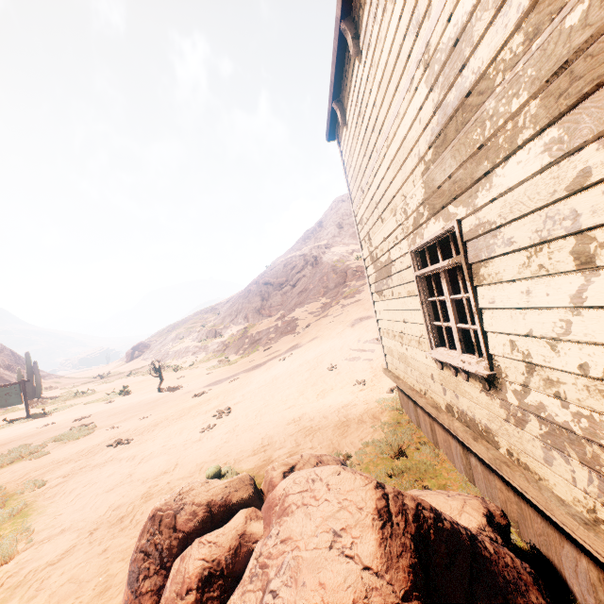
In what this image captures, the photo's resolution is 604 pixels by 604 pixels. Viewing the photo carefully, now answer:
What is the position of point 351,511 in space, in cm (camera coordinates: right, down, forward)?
(27, 113, 163)

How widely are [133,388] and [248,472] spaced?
18498 millimetres

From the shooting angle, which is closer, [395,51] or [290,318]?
[395,51]

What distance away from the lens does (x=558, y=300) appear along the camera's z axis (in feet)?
6.30

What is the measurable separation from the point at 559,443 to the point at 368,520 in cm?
163

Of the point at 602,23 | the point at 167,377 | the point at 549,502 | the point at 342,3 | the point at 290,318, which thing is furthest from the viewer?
the point at 290,318

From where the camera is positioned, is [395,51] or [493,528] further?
[395,51]

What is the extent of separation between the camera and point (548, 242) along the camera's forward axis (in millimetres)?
1913

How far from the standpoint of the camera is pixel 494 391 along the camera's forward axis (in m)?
2.87

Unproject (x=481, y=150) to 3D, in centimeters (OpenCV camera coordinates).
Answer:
(141, -119, 237)

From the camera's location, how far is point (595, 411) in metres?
1.81

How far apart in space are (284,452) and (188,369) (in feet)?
69.8

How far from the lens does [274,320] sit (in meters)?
29.4

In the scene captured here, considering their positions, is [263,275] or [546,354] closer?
[546,354]

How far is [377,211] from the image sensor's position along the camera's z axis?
5547 millimetres

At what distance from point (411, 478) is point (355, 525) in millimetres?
3362

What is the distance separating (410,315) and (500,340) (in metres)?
2.28

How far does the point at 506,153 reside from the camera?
2094 millimetres

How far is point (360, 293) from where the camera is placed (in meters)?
21.2

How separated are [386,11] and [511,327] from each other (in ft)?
12.4

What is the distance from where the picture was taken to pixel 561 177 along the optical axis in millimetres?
1730

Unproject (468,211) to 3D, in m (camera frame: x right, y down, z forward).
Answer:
(1.48, -0.80, 2.68)

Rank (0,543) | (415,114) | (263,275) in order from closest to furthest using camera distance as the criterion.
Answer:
(415,114), (0,543), (263,275)
